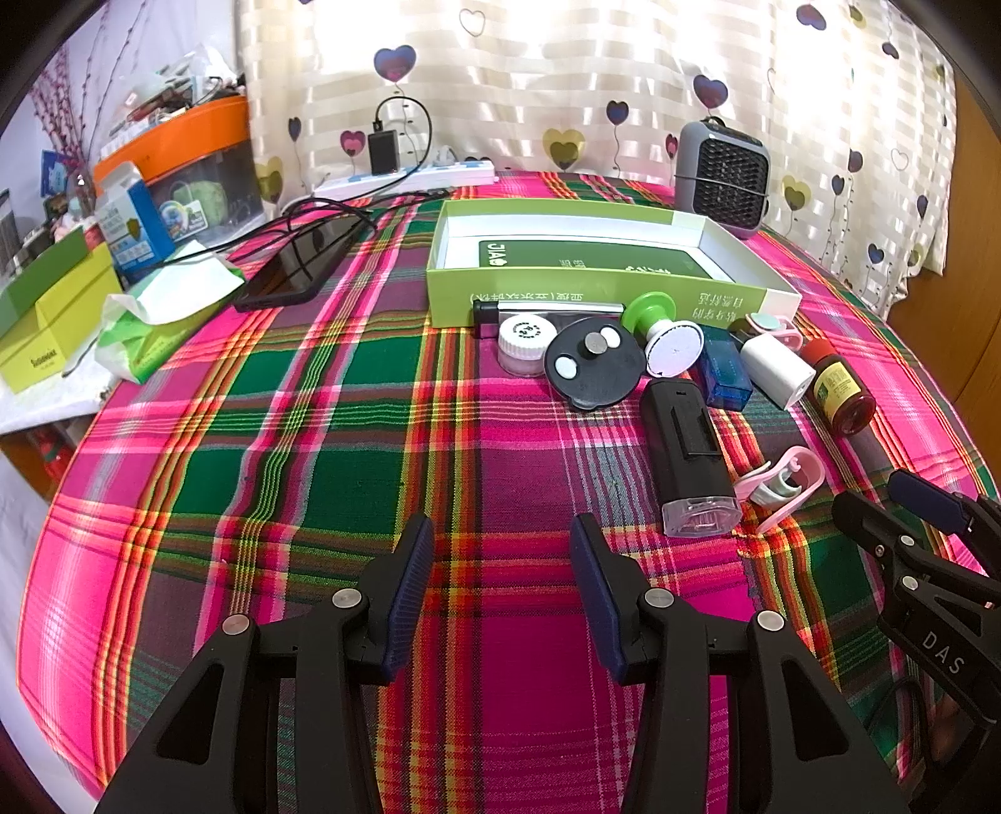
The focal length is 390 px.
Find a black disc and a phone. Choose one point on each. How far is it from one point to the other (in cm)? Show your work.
Black disc: at (595, 364), depth ≈ 16.2 cm
Phone: at (294, 267), depth ≈ 26.0 cm
Difference in the image plane ≈ 22.9 cm
Depth difference = 26.0 - 16.2 = 9.8 cm
Straight-line distance = √(difference in the image plane² + depth difference²) = √(22.9² + 9.8²) = 24.9 cm
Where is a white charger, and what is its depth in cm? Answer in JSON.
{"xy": [776, 370], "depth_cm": 16.1}
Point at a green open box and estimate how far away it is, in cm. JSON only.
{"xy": [564, 292], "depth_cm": 18.8}
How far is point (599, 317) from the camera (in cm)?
16.9
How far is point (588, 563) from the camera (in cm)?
9.2
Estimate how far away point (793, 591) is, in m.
0.10
